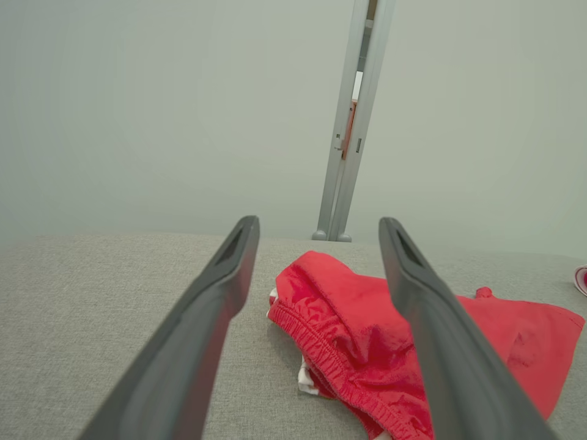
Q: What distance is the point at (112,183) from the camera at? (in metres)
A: About 0.721 m from the camera.
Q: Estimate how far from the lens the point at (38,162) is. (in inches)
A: The camera is 27.0 in from the point at (38,162).
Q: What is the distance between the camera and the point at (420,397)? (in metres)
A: The camera is 0.217 m from the point at (420,397).
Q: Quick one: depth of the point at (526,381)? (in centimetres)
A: That's 25.9 cm.
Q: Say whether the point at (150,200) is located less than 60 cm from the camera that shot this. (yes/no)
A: no
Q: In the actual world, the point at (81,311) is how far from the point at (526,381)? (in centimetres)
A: Around 42.7 cm, point to point.
